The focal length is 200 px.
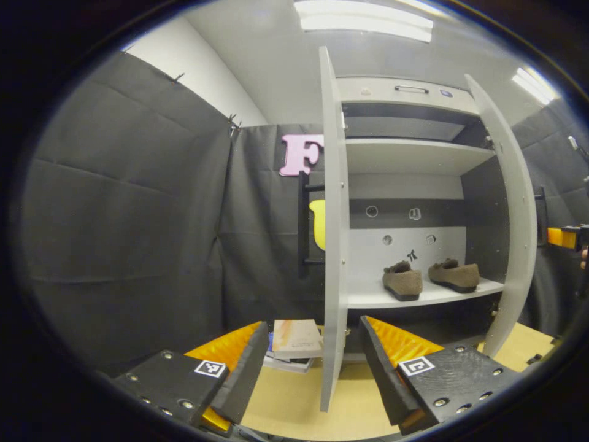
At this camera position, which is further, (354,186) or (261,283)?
(354,186)

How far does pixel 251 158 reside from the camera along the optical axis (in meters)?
0.439

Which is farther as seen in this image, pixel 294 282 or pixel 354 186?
pixel 354 186

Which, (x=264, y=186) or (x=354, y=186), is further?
(x=354, y=186)

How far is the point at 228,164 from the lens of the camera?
440 mm

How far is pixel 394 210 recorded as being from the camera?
2.150 feet

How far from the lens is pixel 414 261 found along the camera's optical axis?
0.619 metres

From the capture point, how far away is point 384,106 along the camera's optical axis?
1.515 ft

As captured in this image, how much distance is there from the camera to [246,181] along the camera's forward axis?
0.435 metres

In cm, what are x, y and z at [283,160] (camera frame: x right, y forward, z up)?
(-2.8, 43.7, 16.0)

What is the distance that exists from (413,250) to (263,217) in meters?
0.560

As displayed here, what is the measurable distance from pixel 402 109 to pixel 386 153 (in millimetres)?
182

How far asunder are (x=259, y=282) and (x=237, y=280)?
5.3cm

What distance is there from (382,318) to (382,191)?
50.3cm

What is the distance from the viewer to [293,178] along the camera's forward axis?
0.432 m

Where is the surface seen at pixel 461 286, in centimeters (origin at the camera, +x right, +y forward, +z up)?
(45.5, 36.1, -20.2)

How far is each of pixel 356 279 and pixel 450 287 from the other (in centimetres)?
34.3

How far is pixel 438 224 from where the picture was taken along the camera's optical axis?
1.982 ft

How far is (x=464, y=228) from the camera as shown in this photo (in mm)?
565

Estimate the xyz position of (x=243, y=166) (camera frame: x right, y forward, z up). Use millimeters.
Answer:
(-121, 438, 146)

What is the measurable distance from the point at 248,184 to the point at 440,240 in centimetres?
70.5
